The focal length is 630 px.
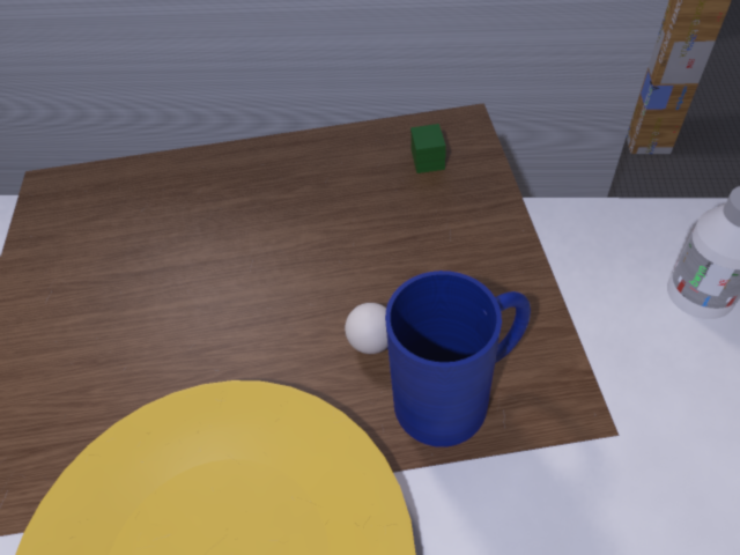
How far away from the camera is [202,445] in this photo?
0.454 metres

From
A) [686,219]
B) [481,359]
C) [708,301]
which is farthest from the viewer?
[686,219]

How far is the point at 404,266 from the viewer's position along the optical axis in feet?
1.806

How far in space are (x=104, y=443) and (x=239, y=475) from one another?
101 millimetres

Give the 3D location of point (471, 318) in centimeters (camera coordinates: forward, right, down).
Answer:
(42.3, 6.8, 2.8)

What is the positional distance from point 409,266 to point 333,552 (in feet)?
0.799

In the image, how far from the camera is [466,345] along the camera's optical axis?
45.2 centimetres

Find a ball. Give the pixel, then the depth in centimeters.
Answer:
[367, 328], 47.0 centimeters

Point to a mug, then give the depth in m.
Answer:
(446, 333), 0.451 m

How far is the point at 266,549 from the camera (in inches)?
16.15

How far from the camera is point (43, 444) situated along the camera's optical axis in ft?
1.550

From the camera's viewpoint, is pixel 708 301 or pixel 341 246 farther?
pixel 341 246

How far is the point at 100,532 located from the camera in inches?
16.60

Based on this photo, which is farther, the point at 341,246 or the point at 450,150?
the point at 450,150

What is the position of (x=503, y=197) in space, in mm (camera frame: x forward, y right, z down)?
(593, 126, -76)

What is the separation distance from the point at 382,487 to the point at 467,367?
0.373 feet

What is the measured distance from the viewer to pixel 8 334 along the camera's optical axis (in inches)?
21.16

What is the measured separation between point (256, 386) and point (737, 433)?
34.3 cm

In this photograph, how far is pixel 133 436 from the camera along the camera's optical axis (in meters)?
0.453

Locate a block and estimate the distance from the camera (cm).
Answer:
(428, 148), 59.7 cm
